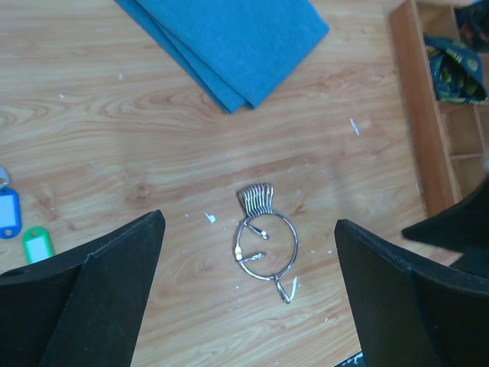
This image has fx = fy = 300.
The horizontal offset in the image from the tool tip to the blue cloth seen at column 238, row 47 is 1.9 cm left.
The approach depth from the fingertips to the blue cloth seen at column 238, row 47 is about 29.6 cm.
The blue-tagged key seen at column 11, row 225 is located 26.3 cm from the end effector's fingertips.
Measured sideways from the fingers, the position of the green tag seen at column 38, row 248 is 20.4 cm left.
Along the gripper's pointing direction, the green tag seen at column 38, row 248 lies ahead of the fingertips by 5.0 cm.
